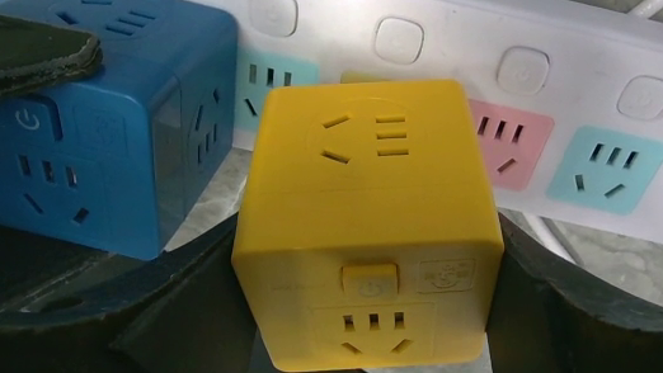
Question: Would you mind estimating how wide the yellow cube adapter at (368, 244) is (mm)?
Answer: 56 mm.

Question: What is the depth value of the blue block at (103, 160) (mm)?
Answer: 127 mm.

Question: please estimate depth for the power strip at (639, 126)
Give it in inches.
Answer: 6.4 in.

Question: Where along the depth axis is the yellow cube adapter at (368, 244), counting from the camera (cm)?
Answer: 10.4 cm.

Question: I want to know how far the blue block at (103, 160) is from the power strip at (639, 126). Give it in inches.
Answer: 6.2 in.

